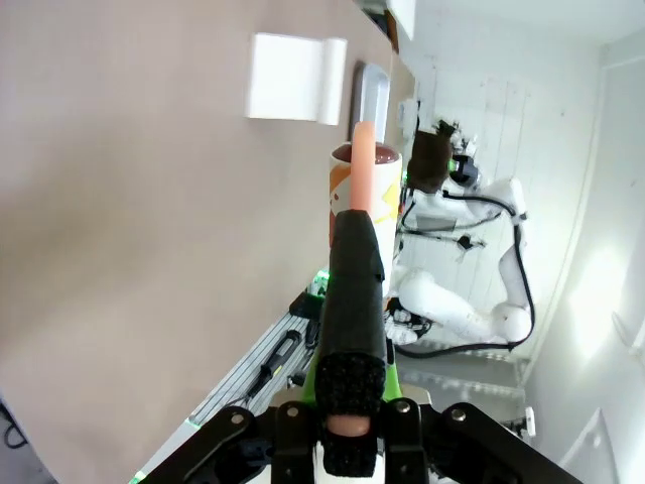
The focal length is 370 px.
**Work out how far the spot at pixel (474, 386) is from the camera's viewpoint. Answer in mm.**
I'd estimate 3599 millimetres.

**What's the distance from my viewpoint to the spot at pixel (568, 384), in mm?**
I'd estimate 2619 millimetres.

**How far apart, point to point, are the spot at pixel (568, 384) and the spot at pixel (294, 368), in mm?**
Roughly 2887 millimetres.

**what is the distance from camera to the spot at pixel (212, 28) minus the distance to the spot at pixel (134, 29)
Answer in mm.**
Around 82 millimetres deeper.

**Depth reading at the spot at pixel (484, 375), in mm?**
3807 millimetres, roughly.

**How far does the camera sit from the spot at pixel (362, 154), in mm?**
Estimated at 170 millimetres.

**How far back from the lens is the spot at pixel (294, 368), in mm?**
Roughly 1124 millimetres.

